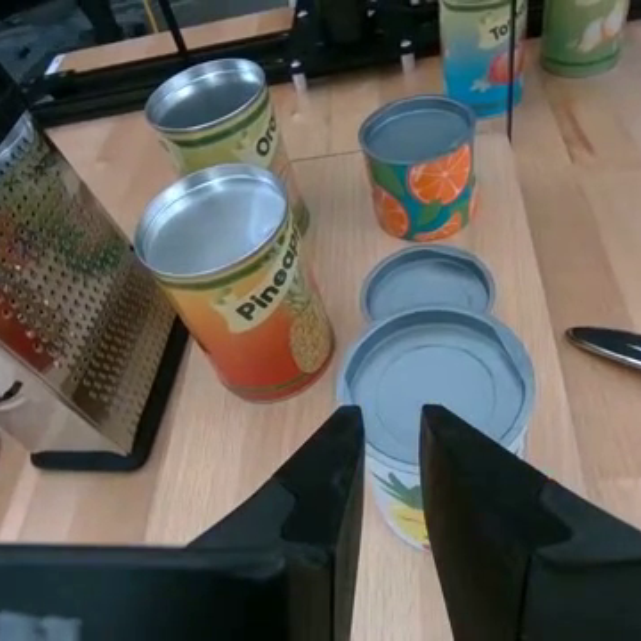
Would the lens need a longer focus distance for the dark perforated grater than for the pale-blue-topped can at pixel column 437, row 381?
yes

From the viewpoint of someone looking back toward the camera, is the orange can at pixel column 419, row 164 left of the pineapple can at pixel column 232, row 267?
yes

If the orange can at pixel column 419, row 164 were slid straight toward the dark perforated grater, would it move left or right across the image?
left

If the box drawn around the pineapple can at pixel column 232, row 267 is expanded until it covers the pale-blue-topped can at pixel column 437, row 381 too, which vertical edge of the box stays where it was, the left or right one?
left

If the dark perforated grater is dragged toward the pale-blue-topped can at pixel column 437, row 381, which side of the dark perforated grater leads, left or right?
right

